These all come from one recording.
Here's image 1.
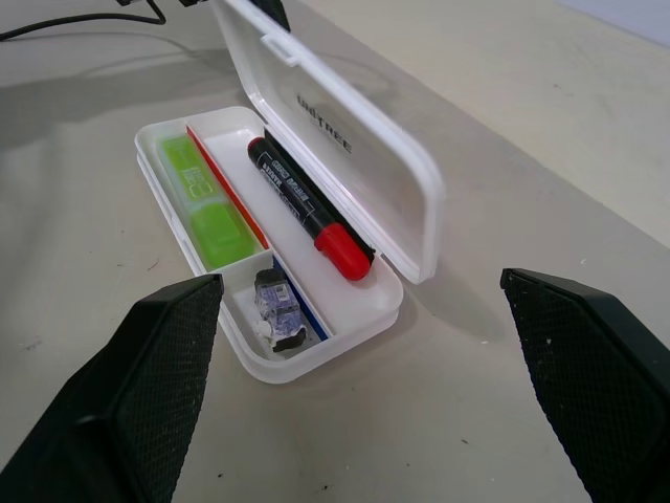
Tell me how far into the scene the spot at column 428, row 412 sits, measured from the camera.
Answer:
18.4cm
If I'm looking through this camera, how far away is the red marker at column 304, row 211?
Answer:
24.3cm
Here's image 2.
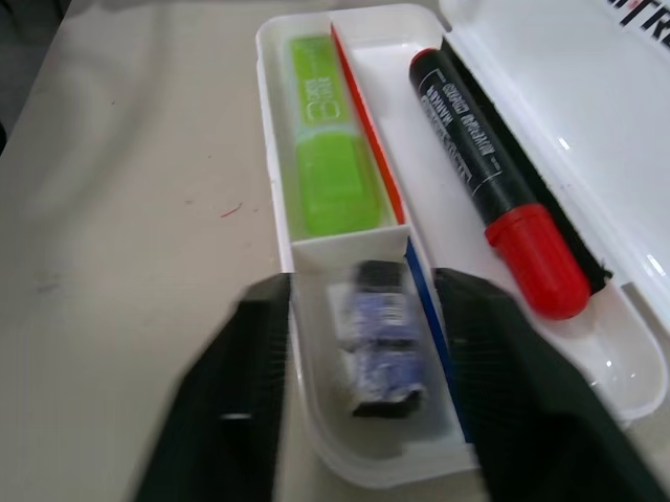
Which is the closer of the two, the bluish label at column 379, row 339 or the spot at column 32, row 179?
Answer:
The bluish label at column 379, row 339
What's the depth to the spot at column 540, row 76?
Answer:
14.8cm
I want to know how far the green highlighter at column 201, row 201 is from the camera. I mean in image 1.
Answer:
23.7cm
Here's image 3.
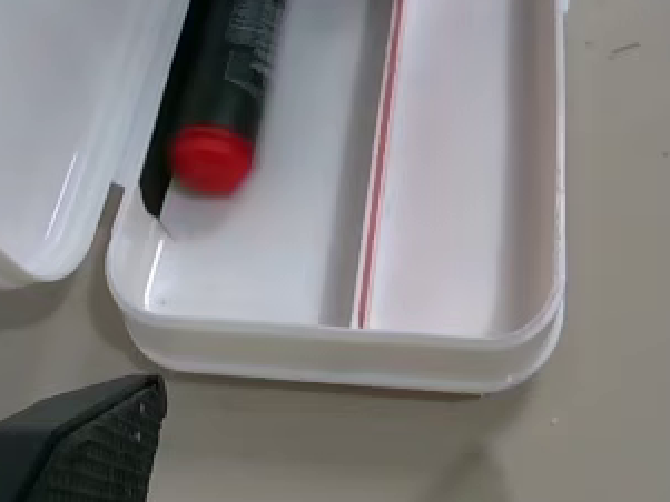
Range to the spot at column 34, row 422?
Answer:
8.2cm
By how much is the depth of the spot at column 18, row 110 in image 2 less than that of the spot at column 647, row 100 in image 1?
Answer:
20.2cm
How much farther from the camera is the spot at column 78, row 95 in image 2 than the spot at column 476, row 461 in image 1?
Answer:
3.4cm
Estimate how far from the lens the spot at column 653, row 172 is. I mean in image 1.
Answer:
32.3cm
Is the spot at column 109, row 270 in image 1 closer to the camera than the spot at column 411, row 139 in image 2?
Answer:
Nope
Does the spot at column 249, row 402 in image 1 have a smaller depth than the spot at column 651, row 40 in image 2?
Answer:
Nope
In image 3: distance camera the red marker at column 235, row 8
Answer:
19.5cm
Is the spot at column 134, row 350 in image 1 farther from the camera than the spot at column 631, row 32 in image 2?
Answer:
Nope
